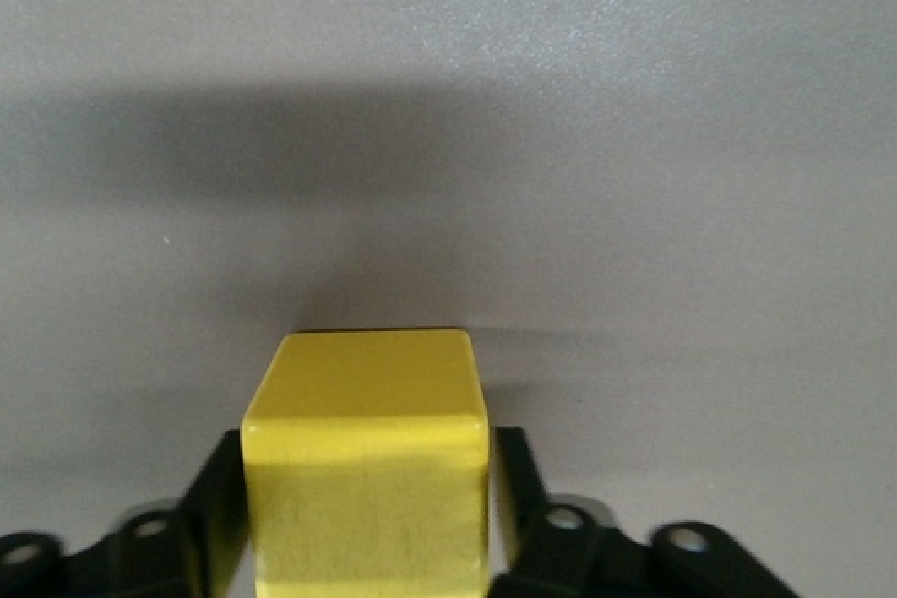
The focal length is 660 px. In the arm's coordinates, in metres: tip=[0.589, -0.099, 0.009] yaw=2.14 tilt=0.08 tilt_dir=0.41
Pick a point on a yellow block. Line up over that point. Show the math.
Yellow block: at (367, 424)
Spot straight below the gripper: (375, 458)
Error right in the image ~ 0.001 m
Error up in the image ~ 0.026 m
Image right, in the arm's axes = (cos(yaw), sin(yaw)) = (cos(2.14), sin(2.14)) = (-0.539, 0.842)
Image up, in the arm's axes = (-sin(yaw), cos(yaw)) = (-0.842, -0.539)
Move = error right * image right + error up * image up = 0.001 * (-0.539, 0.842) + 0.026 * (-0.842, -0.539) = (-0.022, -0.013) m
Target = tip + move = (0.589, -0.099) + (-0.022, -0.013) = (0.567, -0.112) m
Distance to move = sqrt((-0.022)**2 + (-0.013)**2) = 0.026 m
Already lined up (within 0.02 m)? 0.026 >= 0.02, so no
